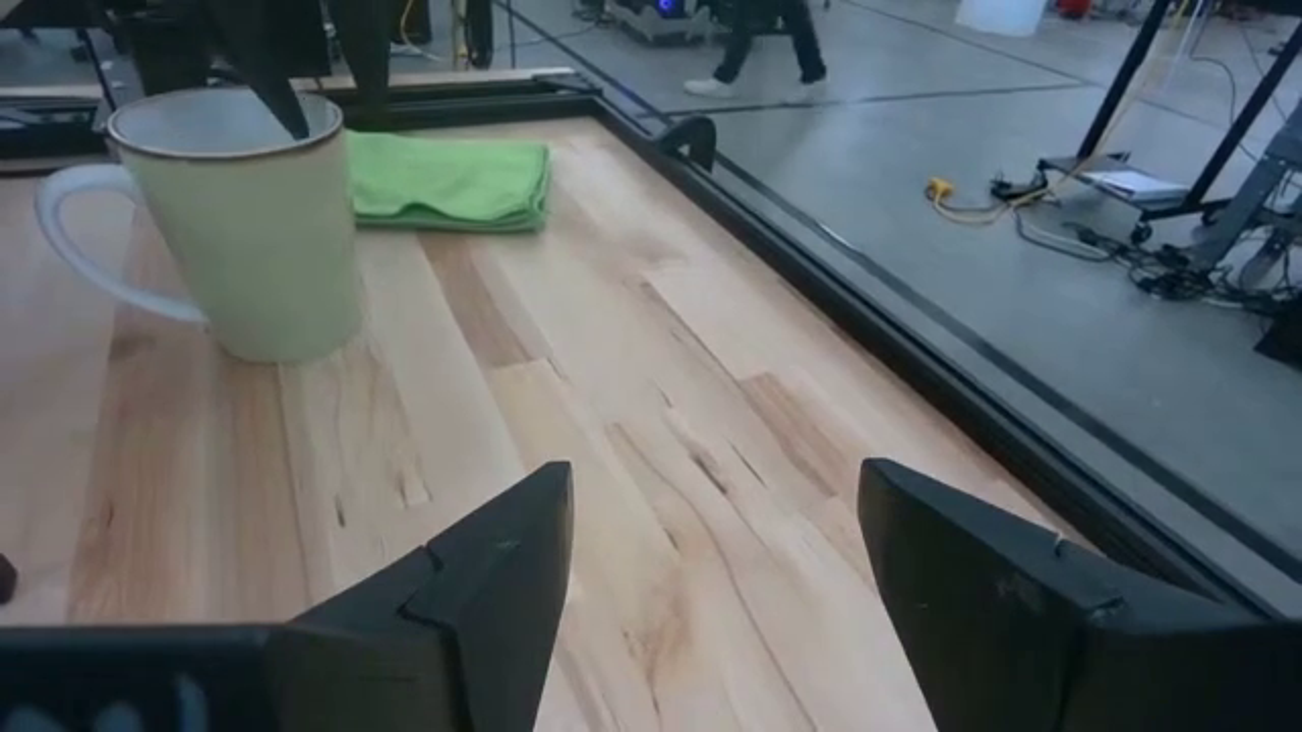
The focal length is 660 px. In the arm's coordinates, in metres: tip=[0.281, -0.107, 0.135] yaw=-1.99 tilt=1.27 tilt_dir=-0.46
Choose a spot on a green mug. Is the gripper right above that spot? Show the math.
Green mug: pixel (241, 186)
Spot straight below the gripper: below the picture
Gap right in the picture ~ -0.184 m
Gap up in the picture ~ 0.198 m
Picture right, in the arm's axes = (cos(yaw), sin(yaw)) = (cos(-1.99), sin(-1.99)) = (-0.407, -0.913)
Picture up, in the arm's axes = (-sin(yaw), cos(yaw)) = (0.913, -0.407)
Move = gap right * picture right + gap up * picture up = -0.184 * (-0.407, -0.913) + 0.198 * (0.913, -0.407) = (0.256, 0.087) m
Target = tip + move = (0.281, -0.107) + (0.256, 0.087) = (0.537, -0.020) m
Distance to move = sqrt(0.256**2 + 0.087**2) = 0.270 m
Lined up (within 0.02 m)? 0.270 >= 0.02, so no
